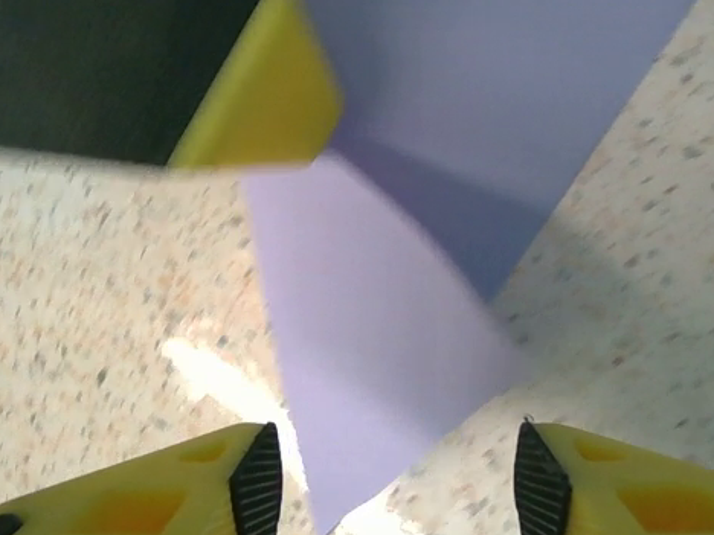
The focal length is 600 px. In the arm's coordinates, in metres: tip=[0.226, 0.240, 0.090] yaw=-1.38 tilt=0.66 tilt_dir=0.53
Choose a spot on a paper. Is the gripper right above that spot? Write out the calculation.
Paper: at (392, 351)
Where the gripper would land: (471, 395)
Offset right in the picture ≈ -0.023 m
Offset up in the picture ≈ 0.013 m
Picture right, in the arm's axes = (cos(yaw), sin(yaw)) = (cos(-1.38), sin(-1.38)) = (0.190, -0.982)
Picture up, in the arm's axes = (-sin(yaw), cos(yaw)) = (0.982, 0.190)
Move = offset right · picture right + offset up · picture up = -0.023 · (0.190, -0.982) + 0.013 · (0.982, 0.190) = (0.008, 0.025) m
New position = tip + move = (0.226, 0.240) + (0.008, 0.025) = (0.234, 0.265) m
Distance to move = √(0.008² + 0.025²) = 0.026 m
Lined up (within 0.02 m)? 0.026 ≥ 0.02, so no
